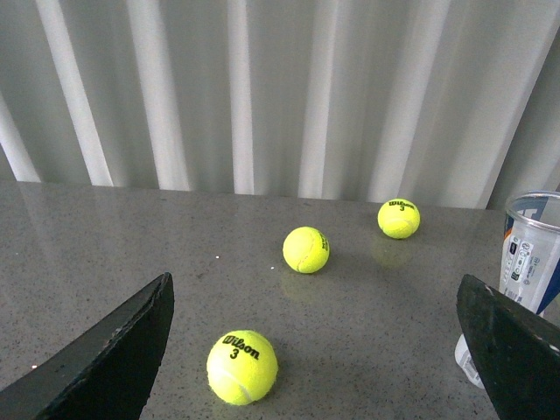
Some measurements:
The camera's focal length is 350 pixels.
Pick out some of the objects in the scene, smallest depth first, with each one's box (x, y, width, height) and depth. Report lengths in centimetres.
- yellow tennis ball: [206, 330, 72, 75], 31.6 cm
- yellow tennis ball: [283, 227, 47, 47], 48.9 cm
- yellow tennis ball: [378, 198, 42, 41], 58.3 cm

